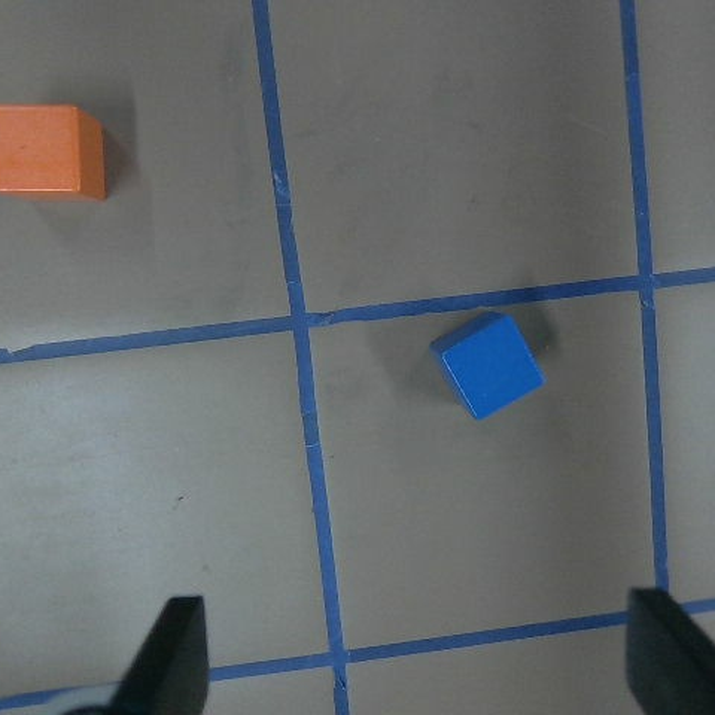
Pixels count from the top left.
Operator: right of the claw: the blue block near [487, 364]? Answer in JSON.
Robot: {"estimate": true}
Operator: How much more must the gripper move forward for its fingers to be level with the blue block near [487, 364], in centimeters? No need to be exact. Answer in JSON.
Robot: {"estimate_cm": 27}
